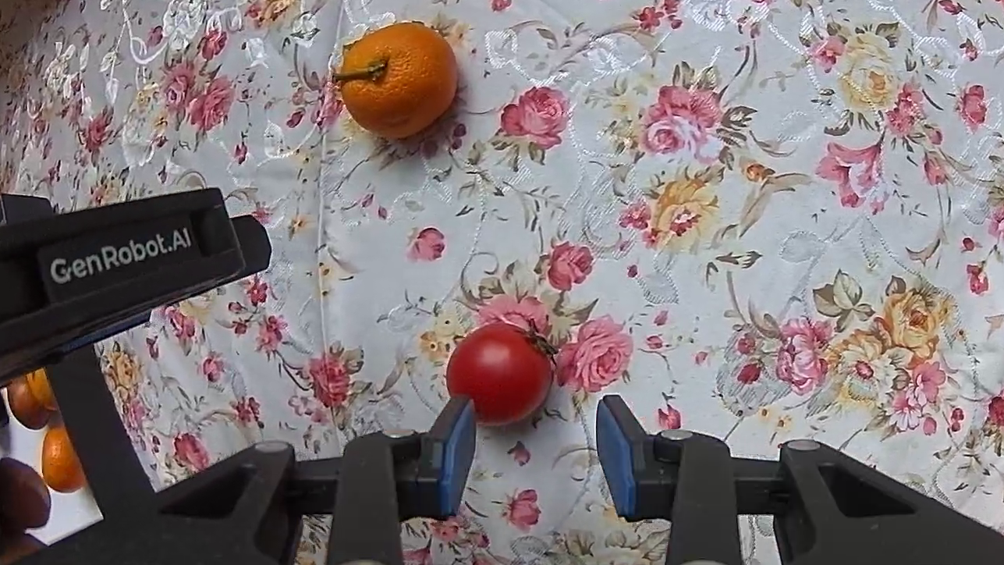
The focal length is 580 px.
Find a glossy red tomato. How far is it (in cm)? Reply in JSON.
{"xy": [497, 366], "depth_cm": 18.2}
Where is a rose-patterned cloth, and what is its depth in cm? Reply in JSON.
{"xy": [792, 140], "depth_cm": 18.5}
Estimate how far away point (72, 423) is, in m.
0.220
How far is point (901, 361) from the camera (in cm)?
17.6
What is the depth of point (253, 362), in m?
0.232
